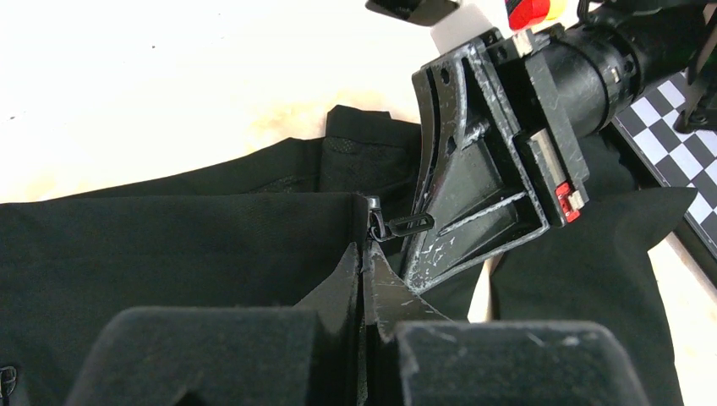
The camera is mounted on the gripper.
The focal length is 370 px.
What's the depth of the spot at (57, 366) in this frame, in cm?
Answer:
Estimated at 20.4 cm.
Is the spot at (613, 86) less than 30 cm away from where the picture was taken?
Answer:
yes
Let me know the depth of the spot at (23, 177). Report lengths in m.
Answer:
I'd say 0.222 m.
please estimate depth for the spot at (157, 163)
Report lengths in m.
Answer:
Around 0.249 m.
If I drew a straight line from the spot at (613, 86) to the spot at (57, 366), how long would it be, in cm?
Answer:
Estimated: 33.5 cm.
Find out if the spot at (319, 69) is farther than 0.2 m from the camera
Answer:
yes
